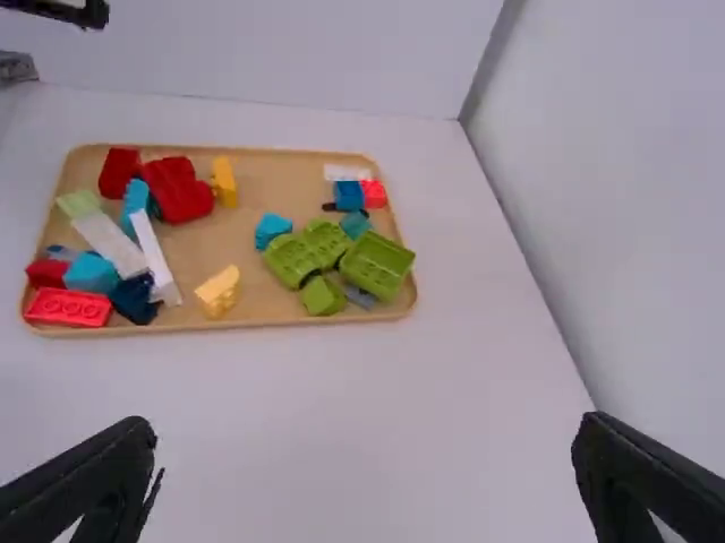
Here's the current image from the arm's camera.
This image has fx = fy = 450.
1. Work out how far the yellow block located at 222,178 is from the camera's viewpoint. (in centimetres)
50.6 centimetres.
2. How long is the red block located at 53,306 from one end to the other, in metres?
Somewhere around 0.067 metres.
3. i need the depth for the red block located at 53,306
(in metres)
Estimated at 0.391 metres.
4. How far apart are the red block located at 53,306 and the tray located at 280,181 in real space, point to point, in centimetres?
28.5 centimetres
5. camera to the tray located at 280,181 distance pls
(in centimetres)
Roughly 56.7 centimetres from the viewpoint.
